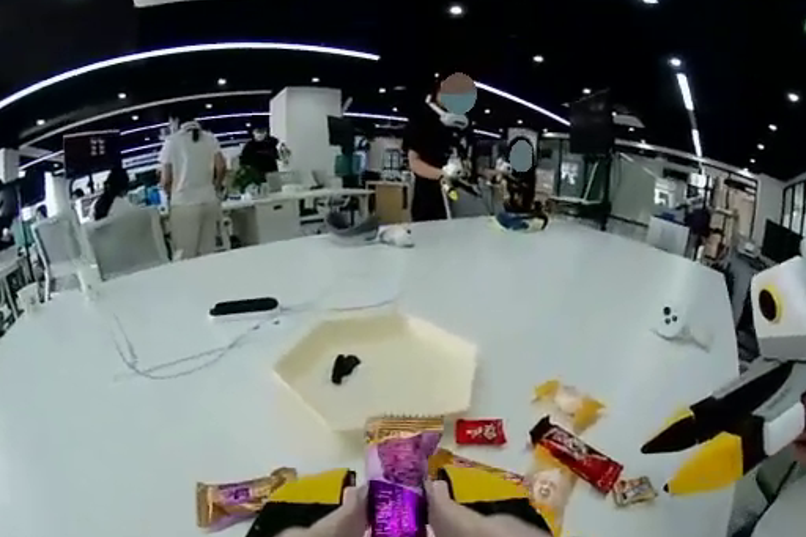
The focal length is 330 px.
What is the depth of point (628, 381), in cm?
33.3
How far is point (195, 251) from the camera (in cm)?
203.7
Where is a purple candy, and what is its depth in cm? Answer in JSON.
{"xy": [395, 522], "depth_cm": 10.2}
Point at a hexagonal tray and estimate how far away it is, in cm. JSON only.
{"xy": [449, 355], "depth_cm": 37.8}
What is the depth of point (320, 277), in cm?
67.0
